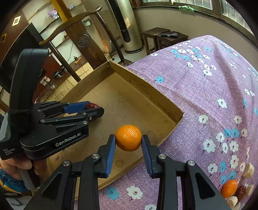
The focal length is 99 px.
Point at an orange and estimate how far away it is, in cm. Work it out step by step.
Position in the image: (128, 137)
Opposite edges: (127, 151), (129, 124)
Size in pixels = √((129 − 127)² + (151 − 124)²) = 27 px
True size ≈ 3.3 cm
Depth = focal length × true size / size in pixels = 99 × 3.3 / 27 = 12.1 cm
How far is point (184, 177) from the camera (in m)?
0.057
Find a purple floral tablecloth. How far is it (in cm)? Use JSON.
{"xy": [209, 96], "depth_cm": 15.4}
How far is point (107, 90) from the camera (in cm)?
21.7
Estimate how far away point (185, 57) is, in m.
0.216
